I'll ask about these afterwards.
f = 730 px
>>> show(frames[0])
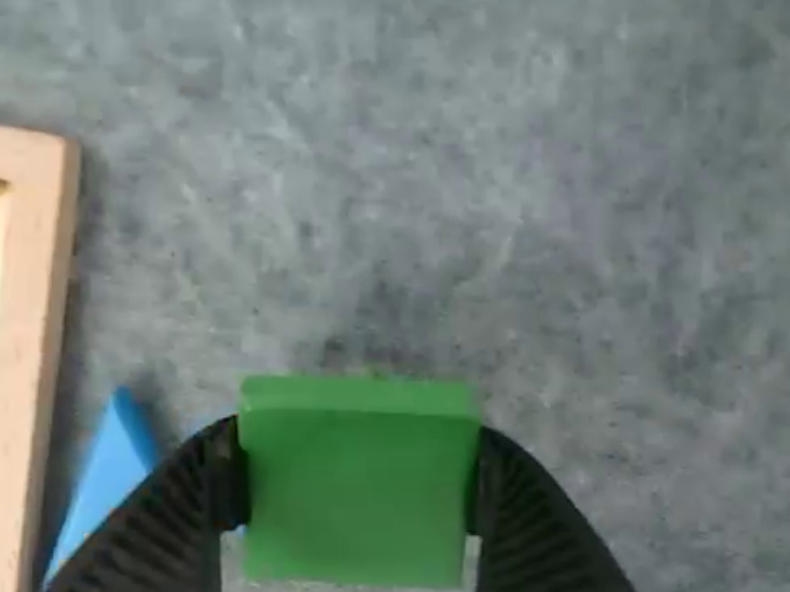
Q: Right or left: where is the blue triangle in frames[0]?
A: left
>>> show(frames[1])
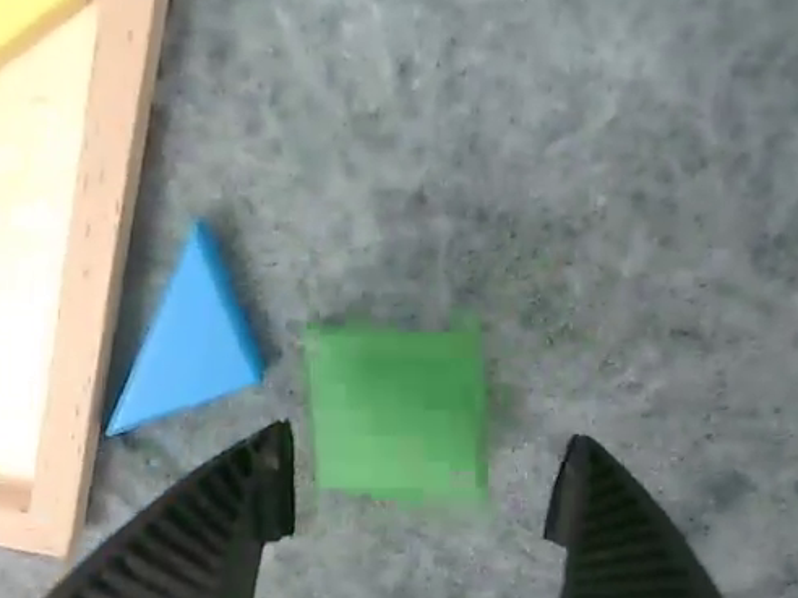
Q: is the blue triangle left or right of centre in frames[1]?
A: left
